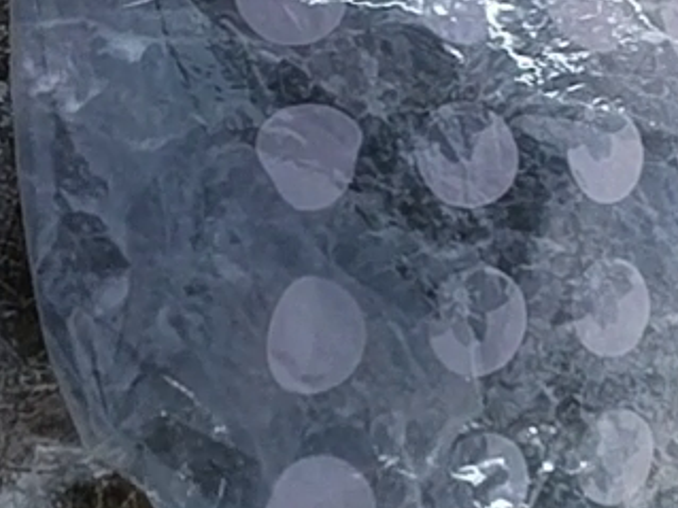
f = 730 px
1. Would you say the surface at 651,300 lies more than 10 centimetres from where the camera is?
yes
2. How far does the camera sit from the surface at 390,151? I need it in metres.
It's about 0.166 metres away.
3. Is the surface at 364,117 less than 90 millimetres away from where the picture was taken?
no
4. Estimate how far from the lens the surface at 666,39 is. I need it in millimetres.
About 192 millimetres.
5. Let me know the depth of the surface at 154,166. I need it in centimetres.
15.2 centimetres, roughly.
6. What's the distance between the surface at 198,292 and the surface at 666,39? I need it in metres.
About 0.149 metres, straight-line.
